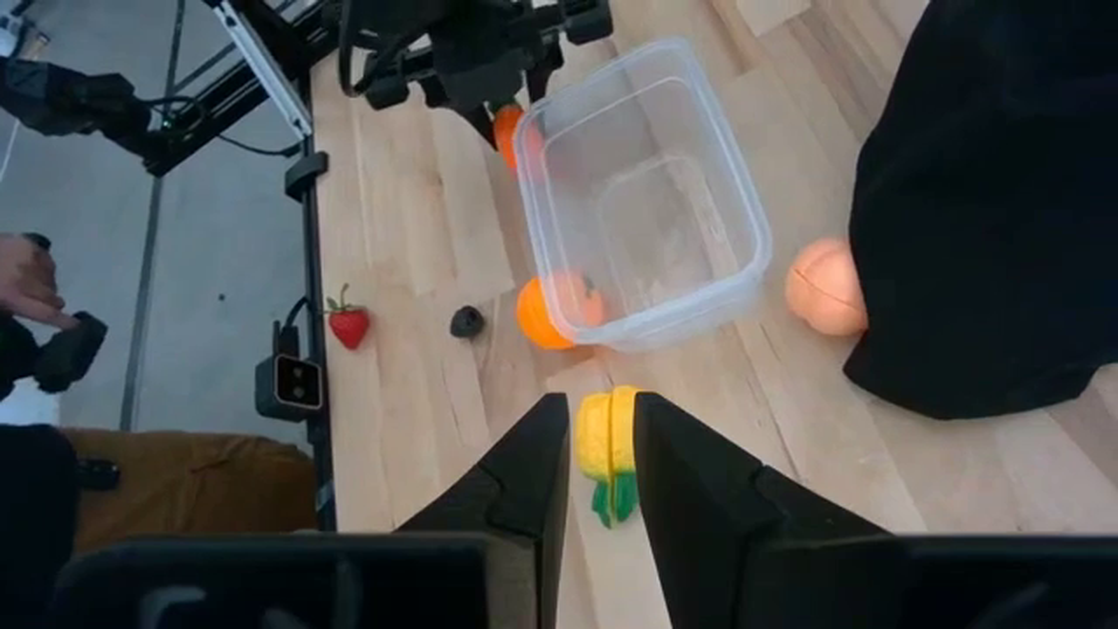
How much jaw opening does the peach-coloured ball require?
1.5 in

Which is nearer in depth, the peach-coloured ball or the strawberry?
the peach-coloured ball

